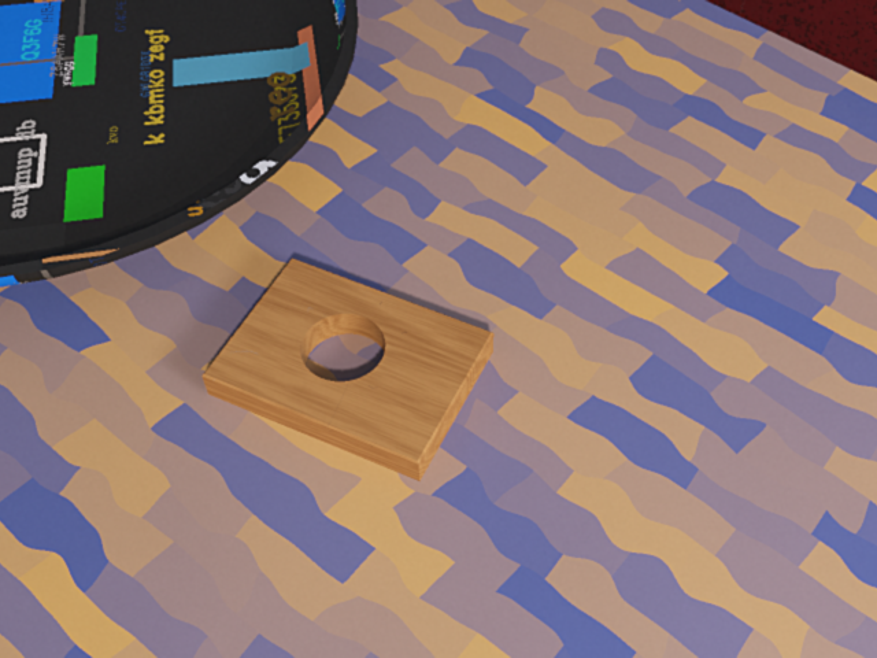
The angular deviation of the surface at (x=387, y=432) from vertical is 90°.
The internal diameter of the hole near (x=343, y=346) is 2.2 centimetres.
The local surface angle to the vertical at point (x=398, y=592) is 90°.
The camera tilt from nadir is 37°.
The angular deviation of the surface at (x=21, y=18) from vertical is 90°.
